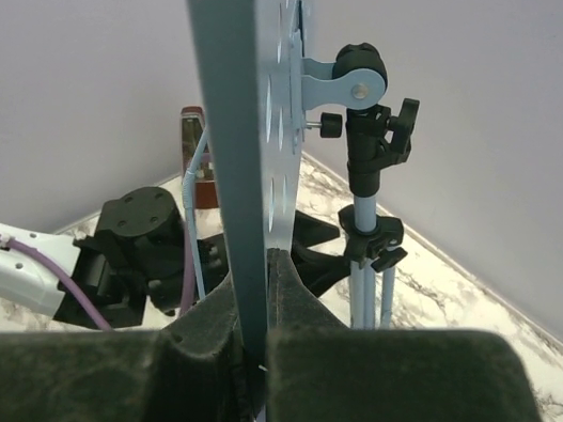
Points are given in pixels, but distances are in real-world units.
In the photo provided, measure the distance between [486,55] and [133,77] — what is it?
2.035 ft

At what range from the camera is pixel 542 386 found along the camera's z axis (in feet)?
1.92

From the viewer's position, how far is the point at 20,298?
0.37 meters

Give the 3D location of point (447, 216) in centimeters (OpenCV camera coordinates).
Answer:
(28.6, 0.9, 72.0)

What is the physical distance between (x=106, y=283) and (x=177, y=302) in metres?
0.07

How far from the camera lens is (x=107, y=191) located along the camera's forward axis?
910 mm

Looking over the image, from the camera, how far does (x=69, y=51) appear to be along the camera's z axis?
0.71 metres

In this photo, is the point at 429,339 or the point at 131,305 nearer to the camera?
the point at 429,339

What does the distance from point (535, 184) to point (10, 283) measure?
2.024 feet

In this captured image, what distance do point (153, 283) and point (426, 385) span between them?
0.37 m

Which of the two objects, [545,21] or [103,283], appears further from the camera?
[545,21]

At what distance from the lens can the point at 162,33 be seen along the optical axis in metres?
0.79

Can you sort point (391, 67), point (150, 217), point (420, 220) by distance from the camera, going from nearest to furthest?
point (150, 217) → point (391, 67) → point (420, 220)

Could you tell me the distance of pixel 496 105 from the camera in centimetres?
55.0

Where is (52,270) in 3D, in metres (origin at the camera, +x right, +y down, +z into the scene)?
(-0.199, 0.052, 0.365)

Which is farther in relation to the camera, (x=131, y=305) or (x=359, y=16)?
(x=359, y=16)

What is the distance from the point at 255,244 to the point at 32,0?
758 millimetres

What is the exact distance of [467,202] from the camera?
668 millimetres

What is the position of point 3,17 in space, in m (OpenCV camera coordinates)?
(-0.425, -0.296, 0.631)

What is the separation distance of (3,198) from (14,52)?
275mm

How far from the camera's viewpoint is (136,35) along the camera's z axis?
765 mm

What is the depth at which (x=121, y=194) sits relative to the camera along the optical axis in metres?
0.94

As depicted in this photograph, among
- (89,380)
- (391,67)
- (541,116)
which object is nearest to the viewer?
(89,380)
